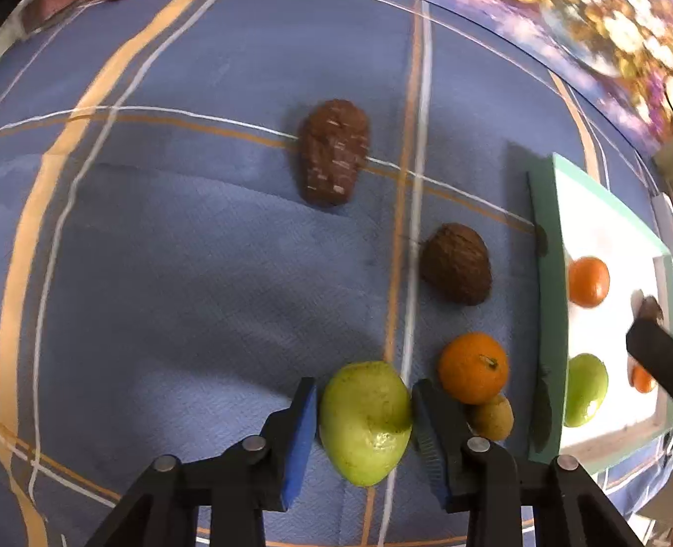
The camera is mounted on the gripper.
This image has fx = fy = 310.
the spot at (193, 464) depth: 6.4 cm
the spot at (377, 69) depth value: 18.4 cm
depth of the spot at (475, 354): 12.3 cm
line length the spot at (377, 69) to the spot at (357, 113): 8.5 cm
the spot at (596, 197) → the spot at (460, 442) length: 26.1 cm
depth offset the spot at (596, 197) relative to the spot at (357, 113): 5.6 cm
